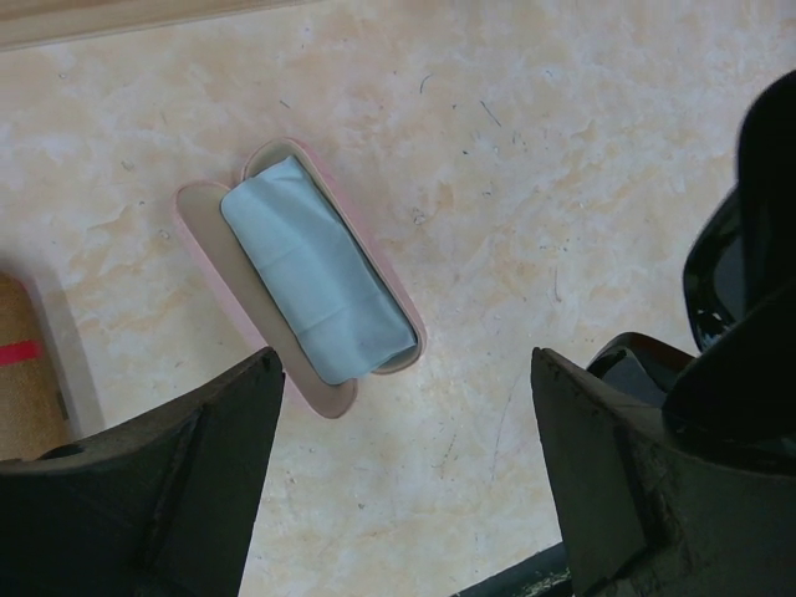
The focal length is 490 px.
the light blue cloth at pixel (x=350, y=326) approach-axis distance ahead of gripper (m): 0.11
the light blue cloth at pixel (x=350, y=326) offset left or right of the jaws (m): left: 0.04
